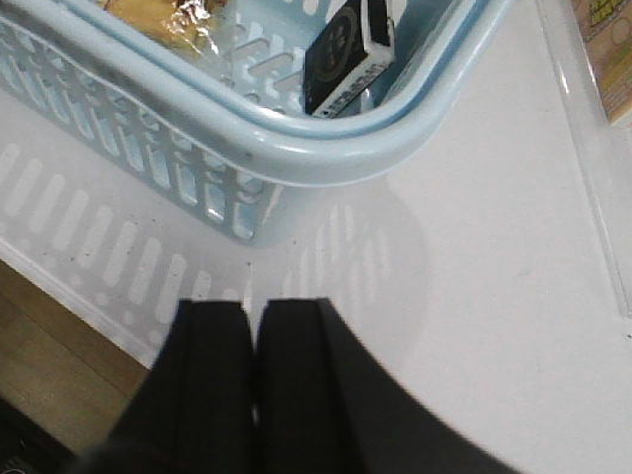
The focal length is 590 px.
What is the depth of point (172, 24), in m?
0.386
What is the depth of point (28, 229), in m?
0.369
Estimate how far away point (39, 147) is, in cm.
39.4
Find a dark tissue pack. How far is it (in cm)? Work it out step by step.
Location: (352, 51)
Endpoints: (305, 106), (389, 7)
Size in pixels = sqrt((389 - 305)^2 + (106 - 7)^2) = 130 px
Actual size: about 8.3 cm
Distance = focal length * actual size / size in pixels = 590 * 8.3 / 130 = 37.7 cm
